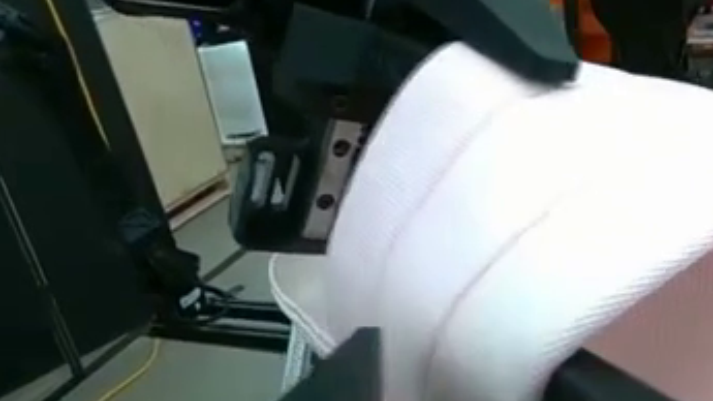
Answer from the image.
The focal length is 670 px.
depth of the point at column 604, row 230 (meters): 0.091
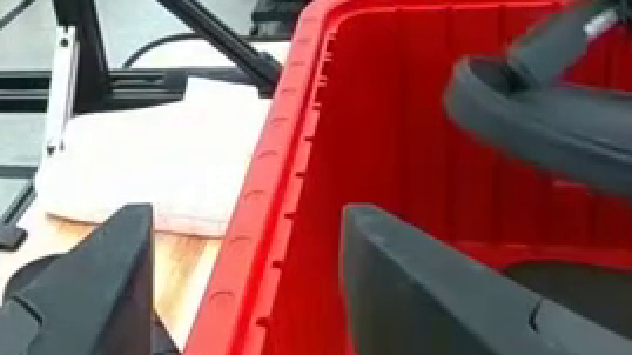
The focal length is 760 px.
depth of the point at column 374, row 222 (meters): 0.101
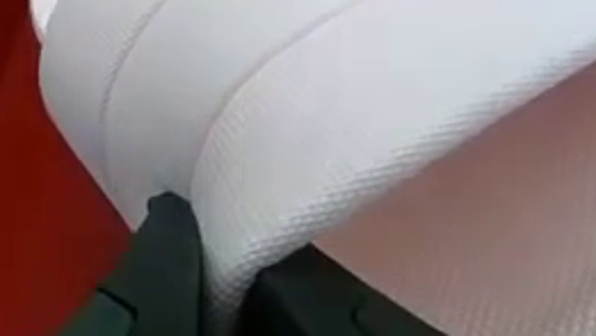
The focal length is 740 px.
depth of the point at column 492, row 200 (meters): 0.154
